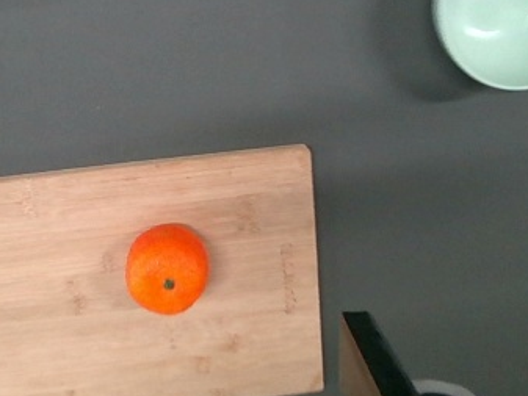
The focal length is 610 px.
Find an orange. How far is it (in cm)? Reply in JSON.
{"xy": [165, 262], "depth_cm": 46.6}
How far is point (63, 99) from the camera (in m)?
0.500
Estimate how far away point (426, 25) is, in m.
0.503
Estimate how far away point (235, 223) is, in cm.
51.9
